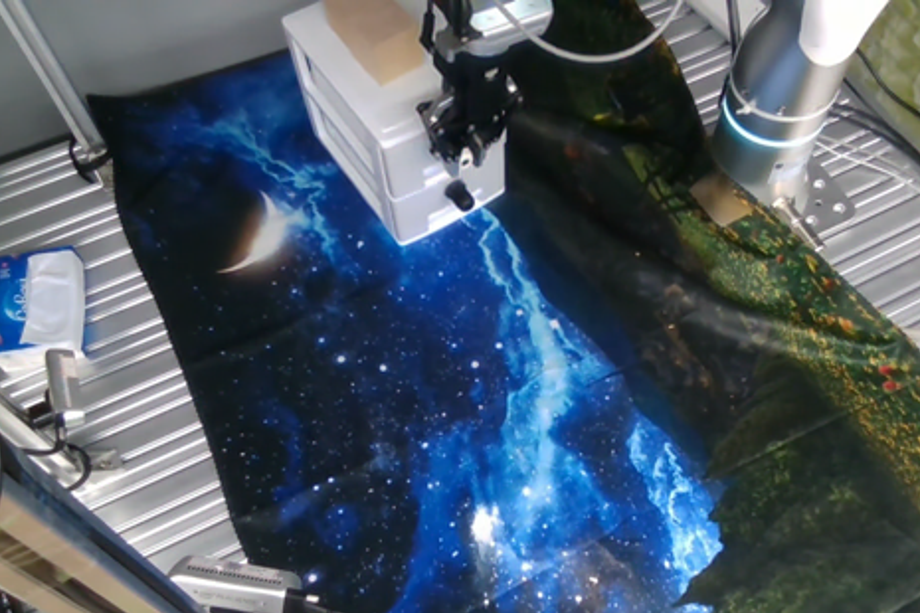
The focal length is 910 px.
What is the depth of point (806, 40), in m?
0.94
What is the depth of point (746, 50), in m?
1.02
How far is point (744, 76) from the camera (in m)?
1.03
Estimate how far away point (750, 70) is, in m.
1.02
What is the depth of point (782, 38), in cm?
95.8
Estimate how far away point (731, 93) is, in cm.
108.2
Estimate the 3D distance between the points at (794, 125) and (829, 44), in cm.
12.4
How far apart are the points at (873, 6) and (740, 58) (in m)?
0.16
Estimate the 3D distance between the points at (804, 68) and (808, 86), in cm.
2.8
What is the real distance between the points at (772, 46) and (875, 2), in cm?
10.9
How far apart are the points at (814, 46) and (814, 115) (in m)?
0.12
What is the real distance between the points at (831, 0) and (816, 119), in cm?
19.4
